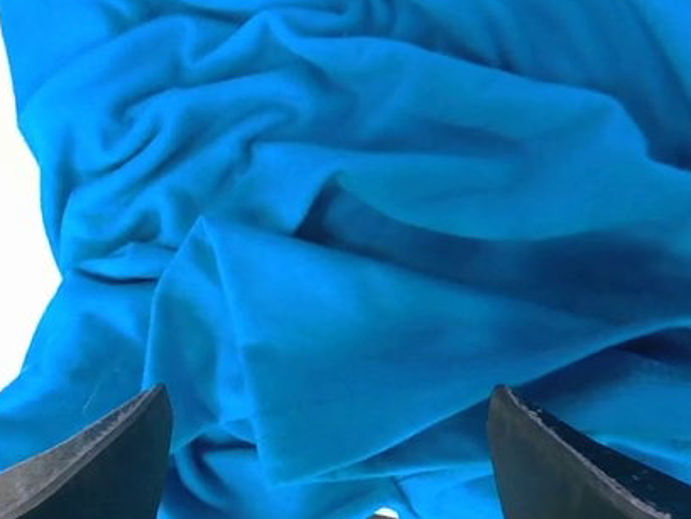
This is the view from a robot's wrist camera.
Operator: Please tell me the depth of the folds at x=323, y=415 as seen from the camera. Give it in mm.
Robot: around 165mm
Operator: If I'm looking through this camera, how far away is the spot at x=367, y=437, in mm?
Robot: around 159mm
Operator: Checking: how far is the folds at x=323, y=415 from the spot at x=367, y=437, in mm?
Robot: around 13mm
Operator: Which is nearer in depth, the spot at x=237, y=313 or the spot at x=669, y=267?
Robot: the spot at x=669, y=267
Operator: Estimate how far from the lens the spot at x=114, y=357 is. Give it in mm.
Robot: around 184mm
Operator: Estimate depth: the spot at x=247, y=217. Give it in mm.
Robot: around 173mm
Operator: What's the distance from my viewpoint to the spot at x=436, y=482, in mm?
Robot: around 164mm
